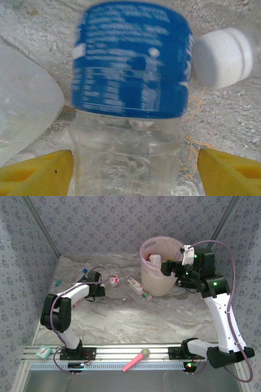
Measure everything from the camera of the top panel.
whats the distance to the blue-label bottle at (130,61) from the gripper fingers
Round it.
6 centimeters
